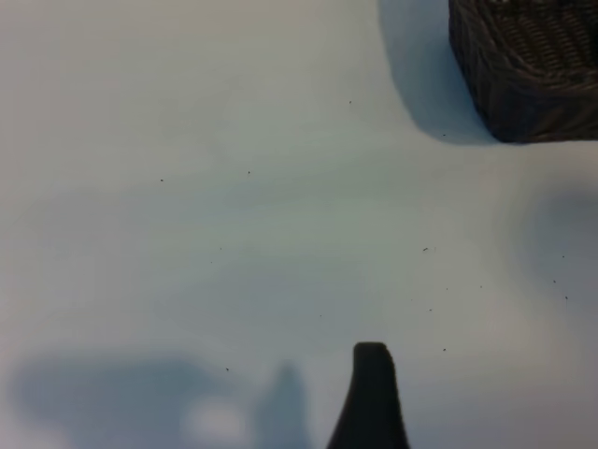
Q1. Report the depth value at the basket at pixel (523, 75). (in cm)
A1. It's about 32.2 cm away.

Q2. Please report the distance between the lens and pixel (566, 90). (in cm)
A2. The camera is 31.5 cm from pixel (566, 90).

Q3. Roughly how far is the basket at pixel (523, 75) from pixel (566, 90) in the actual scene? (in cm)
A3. 2.8 cm

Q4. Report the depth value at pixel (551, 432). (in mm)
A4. Maybe 290 mm.

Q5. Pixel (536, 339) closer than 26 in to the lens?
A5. yes

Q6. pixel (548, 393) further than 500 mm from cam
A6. no

